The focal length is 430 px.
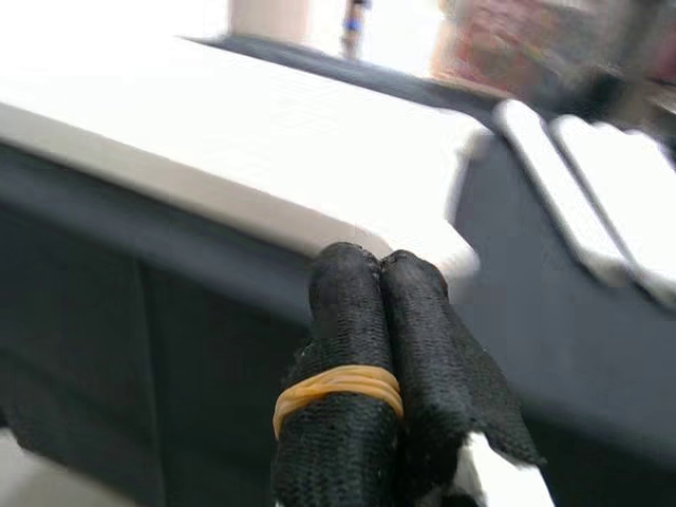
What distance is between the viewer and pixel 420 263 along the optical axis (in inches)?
3.52

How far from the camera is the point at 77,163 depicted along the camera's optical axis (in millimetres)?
317

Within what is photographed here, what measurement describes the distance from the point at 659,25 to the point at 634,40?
0.04 meters

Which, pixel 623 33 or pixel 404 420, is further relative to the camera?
pixel 623 33

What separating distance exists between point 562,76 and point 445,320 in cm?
103.3

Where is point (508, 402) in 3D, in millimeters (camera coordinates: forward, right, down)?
(60, 24, 22)

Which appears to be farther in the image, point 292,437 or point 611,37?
point 611,37

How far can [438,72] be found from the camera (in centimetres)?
97.8

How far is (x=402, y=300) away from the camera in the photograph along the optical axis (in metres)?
0.07

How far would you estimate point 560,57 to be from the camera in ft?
2.96

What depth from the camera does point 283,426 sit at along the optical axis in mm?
60

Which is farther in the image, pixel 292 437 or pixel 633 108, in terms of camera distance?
pixel 633 108

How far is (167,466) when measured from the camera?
390 millimetres

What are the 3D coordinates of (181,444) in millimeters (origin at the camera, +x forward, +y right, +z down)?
(365, -136, 168)

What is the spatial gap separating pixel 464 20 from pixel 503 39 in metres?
0.09

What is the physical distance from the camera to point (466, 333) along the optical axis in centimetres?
7.0

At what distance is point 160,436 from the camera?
37.1 centimetres

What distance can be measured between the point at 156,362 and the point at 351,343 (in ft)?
0.98

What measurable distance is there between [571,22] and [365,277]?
1.04 m

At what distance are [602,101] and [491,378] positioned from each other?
1.05 m

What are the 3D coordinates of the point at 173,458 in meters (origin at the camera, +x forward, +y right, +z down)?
(0.381, -0.149, 0.188)
